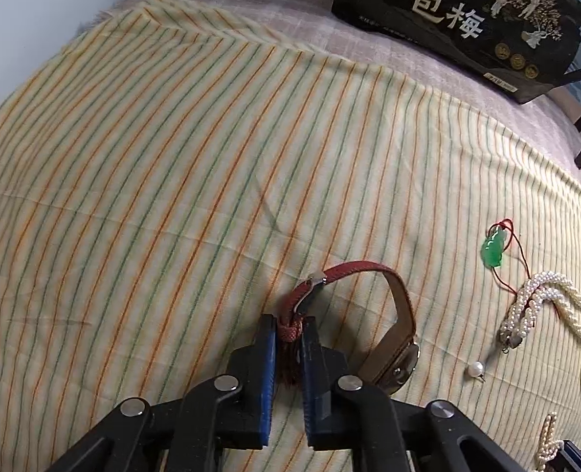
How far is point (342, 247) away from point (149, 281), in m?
Approximately 0.089 metres.
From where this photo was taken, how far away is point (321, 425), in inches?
Approximately 2.6 inches.
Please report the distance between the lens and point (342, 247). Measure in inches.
Approximately 5.5 inches.
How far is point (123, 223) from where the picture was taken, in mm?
Approximately 124 millimetres.
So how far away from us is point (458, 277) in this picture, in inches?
Approximately 5.9 inches.
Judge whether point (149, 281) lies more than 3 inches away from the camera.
Yes.
